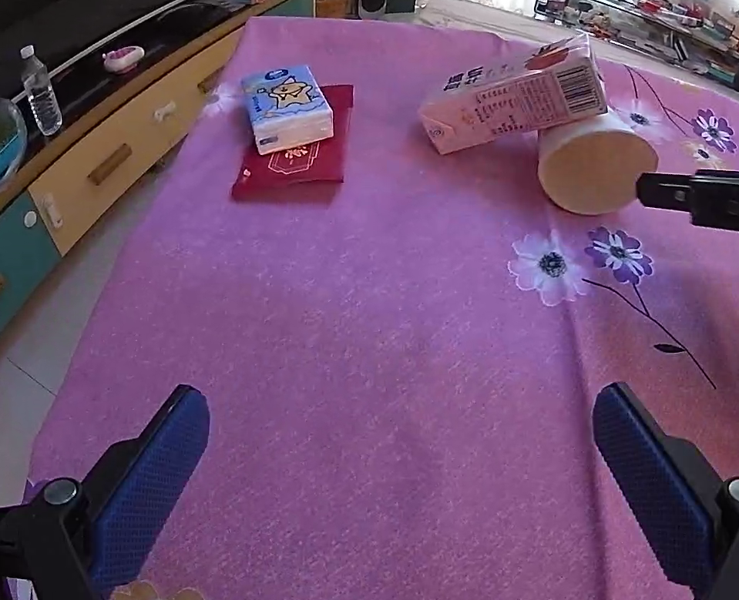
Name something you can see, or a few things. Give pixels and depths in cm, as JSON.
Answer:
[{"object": "tabletop", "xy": [399, 447], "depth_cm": 19.3}]

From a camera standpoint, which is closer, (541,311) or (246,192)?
(541,311)

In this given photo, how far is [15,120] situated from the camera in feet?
2.679

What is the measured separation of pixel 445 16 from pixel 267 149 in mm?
2071

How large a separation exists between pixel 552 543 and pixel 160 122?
4.592 ft

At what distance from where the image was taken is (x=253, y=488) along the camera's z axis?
179 mm

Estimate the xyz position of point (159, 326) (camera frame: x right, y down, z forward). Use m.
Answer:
(-0.105, 0.015, 0.221)

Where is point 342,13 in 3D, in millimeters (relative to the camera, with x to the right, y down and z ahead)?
(-147, -1377, 1991)

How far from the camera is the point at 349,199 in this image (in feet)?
0.925

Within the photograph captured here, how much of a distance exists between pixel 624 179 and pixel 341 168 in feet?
0.599

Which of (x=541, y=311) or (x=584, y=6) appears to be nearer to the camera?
(x=541, y=311)

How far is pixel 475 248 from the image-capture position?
0.263 metres

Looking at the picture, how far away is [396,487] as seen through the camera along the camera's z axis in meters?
0.183

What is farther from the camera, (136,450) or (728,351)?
(728,351)

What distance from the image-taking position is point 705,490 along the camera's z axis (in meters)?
0.064

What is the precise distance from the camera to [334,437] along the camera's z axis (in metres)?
0.195

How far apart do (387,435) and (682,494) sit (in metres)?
0.141

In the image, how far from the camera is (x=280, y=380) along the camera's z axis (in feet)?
0.686
